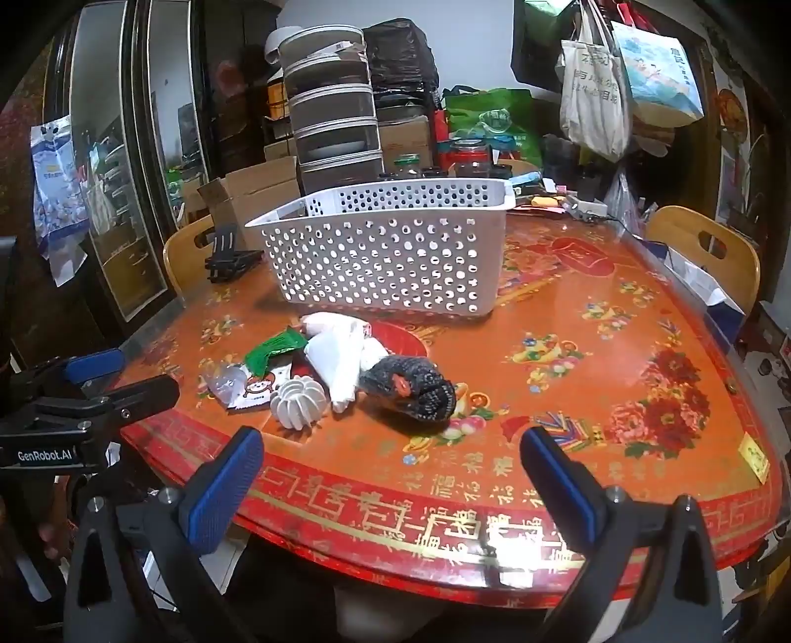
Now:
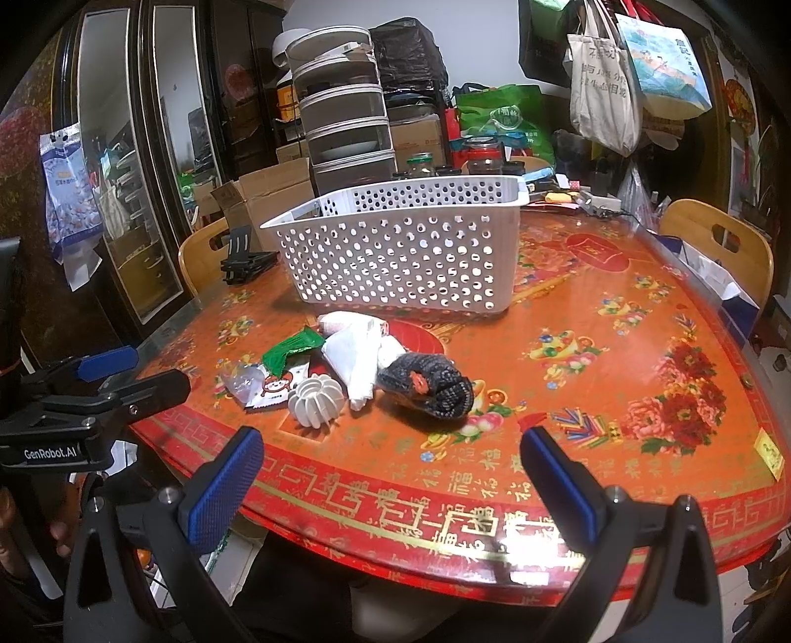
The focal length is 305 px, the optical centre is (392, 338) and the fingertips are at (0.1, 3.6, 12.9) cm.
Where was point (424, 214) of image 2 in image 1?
[409, 216]
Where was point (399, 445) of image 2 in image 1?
[381, 448]
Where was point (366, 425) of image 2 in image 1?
[348, 427]
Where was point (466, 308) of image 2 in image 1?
[450, 311]
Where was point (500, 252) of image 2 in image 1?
[485, 255]
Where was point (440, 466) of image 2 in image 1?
[423, 469]
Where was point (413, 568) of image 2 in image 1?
[396, 570]
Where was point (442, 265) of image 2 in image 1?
[426, 267]
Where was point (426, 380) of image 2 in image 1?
[409, 382]
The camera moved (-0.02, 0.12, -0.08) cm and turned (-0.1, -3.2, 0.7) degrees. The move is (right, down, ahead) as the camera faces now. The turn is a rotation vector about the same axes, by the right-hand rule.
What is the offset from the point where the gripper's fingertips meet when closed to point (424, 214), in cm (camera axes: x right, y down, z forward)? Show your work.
In image 1: (409, 216)
Lens distortion: small
Corrected for the turn = (409, 216) rotated by (0.1, 3.2, -0.7) degrees = (425, 215)
Shift in x = 425 - 424 = 1 px, too small to triangulate
Estimated depth: about 25.3 cm
Right of the camera: about 2.8 cm
Down from the camera: about -11.0 cm
Offset = (right, down, depth) - fingertips = (2.8, -11.0, 25.3) - (0.1, 3.6, 12.9) = (2.7, -14.6, 12.4) cm
Would the fingertips close on that exact spot? no
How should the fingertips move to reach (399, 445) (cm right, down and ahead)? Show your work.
In image 1: (381, 448)
Lens distortion: small
Corrected for the turn = (381, 448) rotated by (0.1, 3.2, -0.7) degrees = (399, 447)
Shift in y = 447 - 445 = 2 px, too small to triangulate
Estimated depth: about 21.0 cm
Right of the camera: about 0.5 cm
Down from the camera: about 7.7 cm
Offset = (right, down, depth) - fingertips = (0.5, 7.7, 21.0) - (0.1, 3.6, 12.9) = (0.4, 4.1, 8.1) cm
Would the fingertips close on that exact spot? no
